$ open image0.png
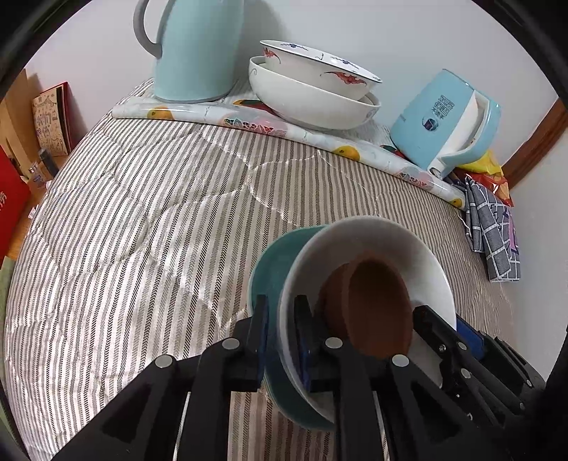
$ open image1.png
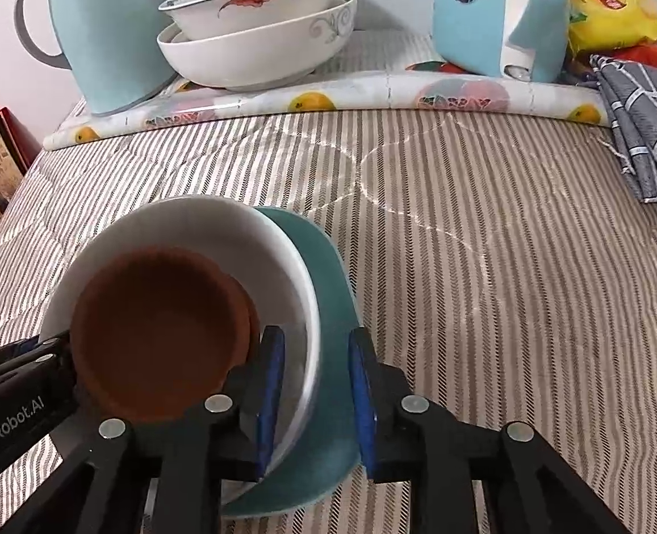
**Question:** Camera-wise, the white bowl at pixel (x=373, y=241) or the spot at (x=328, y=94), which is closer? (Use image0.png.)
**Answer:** Looks like the white bowl at pixel (x=373, y=241).

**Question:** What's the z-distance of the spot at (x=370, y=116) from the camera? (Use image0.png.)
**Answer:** 9.1 inches, roughly.

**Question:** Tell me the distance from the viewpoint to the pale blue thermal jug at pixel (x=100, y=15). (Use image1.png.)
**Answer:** Roughly 9.0 inches from the viewpoint.

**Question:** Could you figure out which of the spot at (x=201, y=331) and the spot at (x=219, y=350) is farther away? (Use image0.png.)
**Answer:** That's the spot at (x=201, y=331).

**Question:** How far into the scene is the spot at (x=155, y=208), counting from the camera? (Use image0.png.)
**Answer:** The spot at (x=155, y=208) sits about 6.8 inches away.

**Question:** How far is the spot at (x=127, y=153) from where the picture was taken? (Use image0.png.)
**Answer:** Around 7.4 inches.

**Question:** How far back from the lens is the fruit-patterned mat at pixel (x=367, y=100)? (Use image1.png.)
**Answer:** The fruit-patterned mat at pixel (x=367, y=100) sits about 10.1 inches away.

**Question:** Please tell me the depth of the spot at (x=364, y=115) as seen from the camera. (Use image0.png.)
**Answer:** Approximately 8.7 inches.

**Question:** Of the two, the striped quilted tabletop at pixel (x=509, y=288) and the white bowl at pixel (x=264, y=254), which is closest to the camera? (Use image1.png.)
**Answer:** The closer one is the white bowl.

